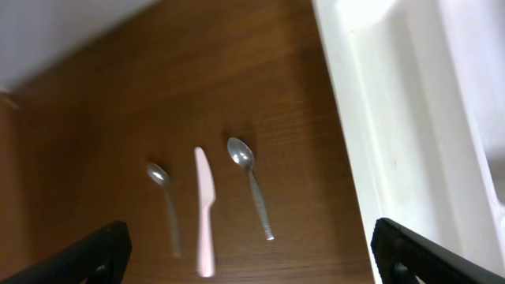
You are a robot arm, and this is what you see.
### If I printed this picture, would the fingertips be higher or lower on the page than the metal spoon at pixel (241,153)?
lower

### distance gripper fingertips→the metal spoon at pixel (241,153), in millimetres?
221 mm

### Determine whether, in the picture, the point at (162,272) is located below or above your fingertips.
below

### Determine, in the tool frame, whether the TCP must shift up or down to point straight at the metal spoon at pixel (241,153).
down

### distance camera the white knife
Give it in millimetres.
355 mm

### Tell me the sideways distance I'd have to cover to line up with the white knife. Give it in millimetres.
65 mm left

